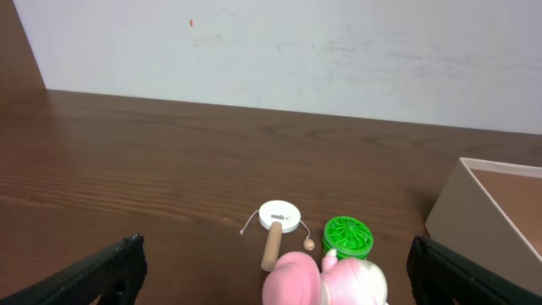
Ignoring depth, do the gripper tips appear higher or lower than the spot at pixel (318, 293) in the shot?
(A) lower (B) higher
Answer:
(B)
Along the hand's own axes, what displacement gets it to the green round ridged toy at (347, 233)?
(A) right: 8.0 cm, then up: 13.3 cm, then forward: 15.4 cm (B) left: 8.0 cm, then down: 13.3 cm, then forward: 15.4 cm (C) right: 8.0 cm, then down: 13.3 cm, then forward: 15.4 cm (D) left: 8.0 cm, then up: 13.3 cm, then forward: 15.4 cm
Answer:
(C)
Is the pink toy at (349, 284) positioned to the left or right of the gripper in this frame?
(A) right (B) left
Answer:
(A)
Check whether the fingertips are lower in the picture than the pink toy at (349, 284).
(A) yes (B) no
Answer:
(B)
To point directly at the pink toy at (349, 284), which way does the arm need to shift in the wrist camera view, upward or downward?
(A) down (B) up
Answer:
(A)
